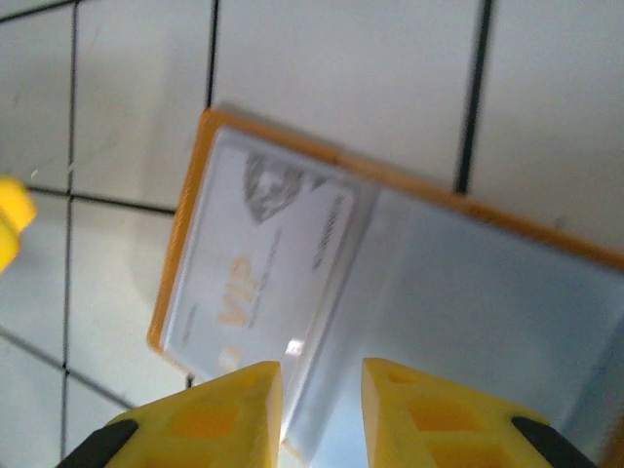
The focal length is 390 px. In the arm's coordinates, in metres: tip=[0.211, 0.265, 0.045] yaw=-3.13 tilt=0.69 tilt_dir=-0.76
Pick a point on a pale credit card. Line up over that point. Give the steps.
Pale credit card: pixel (269, 223)
Where the gripper would land: (365, 351)
Offset right in the picture ≈ -0.034 m
Offset up in the picture ≈ 0.039 m
Picture right, in the arm's axes = (cos(yaw), sin(yaw)) = (cos(-3.13), sin(-3.13)) = (-1.000, -0.012)
Picture up, in the arm's axes = (-sin(yaw), cos(yaw)) = (0.012, -1.000)
Move = offset right × picture right + offset up × picture up = -0.034 × (-1.000, -0.012) + 0.039 × (0.012, -1.000) = (0.034, -0.039) m
Target = tip + move = (0.211, 0.265) + (0.034, -0.039) = (0.245, 0.226) m
Length of the move = √(0.034² + (-0.039)²) = 0.052 m
Already lined up (within 0.02 m)? 0.052 ≥ 0.02, so no
